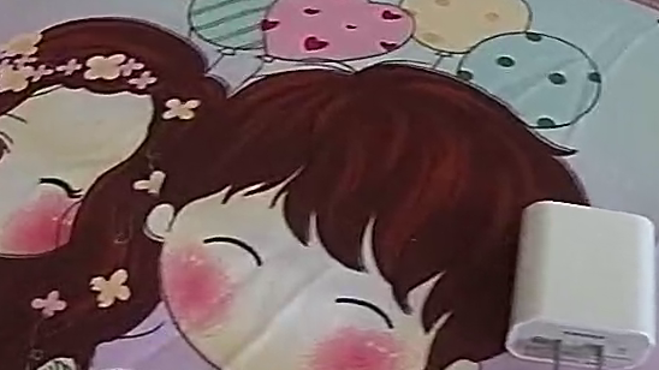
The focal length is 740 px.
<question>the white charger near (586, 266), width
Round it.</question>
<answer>4 cm</answer>
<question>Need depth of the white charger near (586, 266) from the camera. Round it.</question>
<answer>21 cm</answer>
